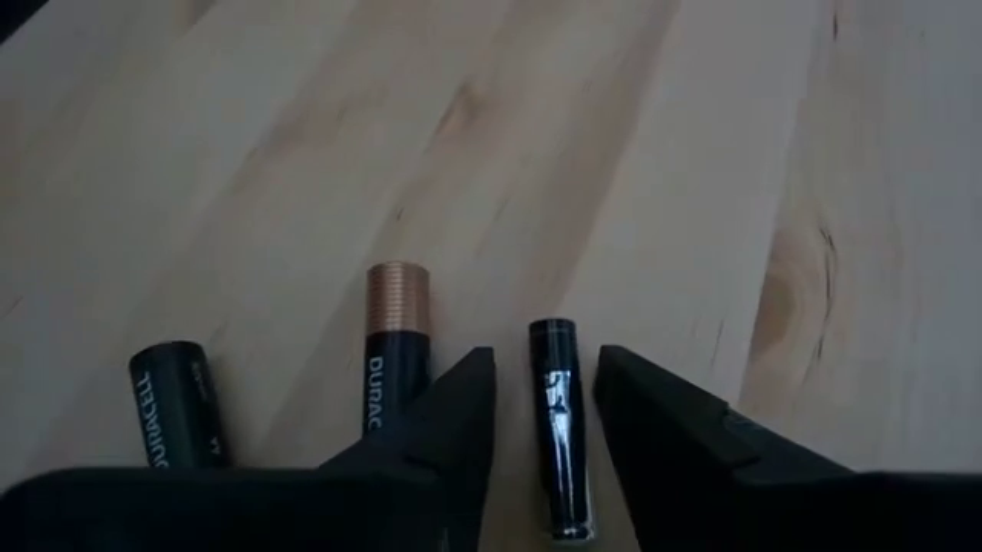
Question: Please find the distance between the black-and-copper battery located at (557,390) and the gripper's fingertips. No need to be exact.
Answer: 0.01m in a straight line.

